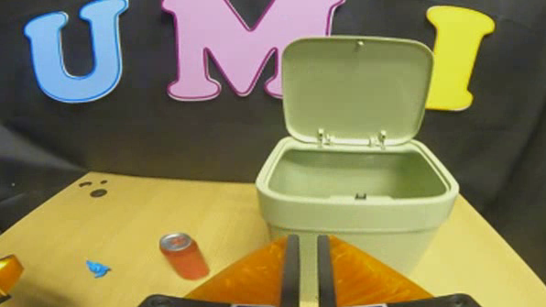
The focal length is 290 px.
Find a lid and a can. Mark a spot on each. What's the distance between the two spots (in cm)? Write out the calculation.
Lid: pixel (354, 75), depth ≈ 41.5 cm
Can: pixel (180, 246), depth ≈ 40.2 cm
Offset in the image plane ≈ 41.2 cm
Depth offset = 41.5 - 40.2 = 1.3 cm
Straight-line distance = √(offset in the image plane² + depth offset²) = √(41.2² + 1.3²) = 41.2 cm
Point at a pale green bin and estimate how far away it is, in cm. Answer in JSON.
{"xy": [354, 182], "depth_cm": 49.8}
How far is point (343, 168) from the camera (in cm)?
48.4
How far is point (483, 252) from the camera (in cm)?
50.0
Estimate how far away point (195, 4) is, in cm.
49.6
